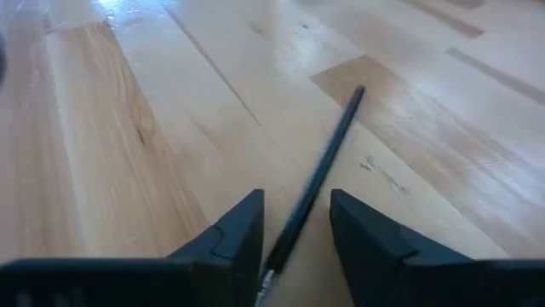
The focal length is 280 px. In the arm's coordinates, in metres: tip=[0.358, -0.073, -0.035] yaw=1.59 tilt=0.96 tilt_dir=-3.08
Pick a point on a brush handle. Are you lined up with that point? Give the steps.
Brush handle: pixel (285, 243)
Where the gripper would land if lowered vertically: (299, 209)
Gap right in the image ~ -0.006 m
Gap up in the image ~ -0.014 m
Image right, in the arm's axes = (cos(yaw), sin(yaw)) = (cos(1.59), sin(1.59)) = (-0.019, 1.000)
Image up, in the arm's axes = (-sin(yaw), cos(yaw)) = (-1.000, -0.019)
Move = gap right * image right + gap up * image up = -0.006 * (-0.019, 1.000) + (-0.014) * (-1.000, -0.019) = (0.014, -0.006) m
New position = tip + move = (0.358, -0.073) + (0.014, -0.006) = (0.372, -0.079) m
Length of the move = sqrt(0.014**2 + (-0.006)**2) = 0.015 m
Lined up (within 0.02 m)? 0.015 < 0.02, so yes
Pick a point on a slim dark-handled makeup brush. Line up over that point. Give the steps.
Slim dark-handled makeup brush: pixel (330, 158)
Where the gripper would land if lowered vertically: (299, 209)
Gap right in the image ~ 0.015 m
Gap up in the image ~ 0.025 m
Image right, in the arm's axes = (cos(yaw), sin(yaw)) = (cos(1.59), sin(1.59)) = (-0.019, 1.000)
Image up, in the arm's axes = (-sin(yaw), cos(yaw)) = (-1.000, -0.019)
Move = gap right * image right + gap up * image up = 0.015 * (-0.019, 1.000) + 0.025 * (-1.000, -0.019) = (-0.025, 0.015) m
New position = tip + move = (0.358, -0.073) + (-0.025, 0.015) = (0.333, -0.058) m
Length of the move = sqrt((-0.025)**2 + 0.015**2) = 0.029 m
Already lined up (within 0.02 m)? 0.029 >= 0.02, so no
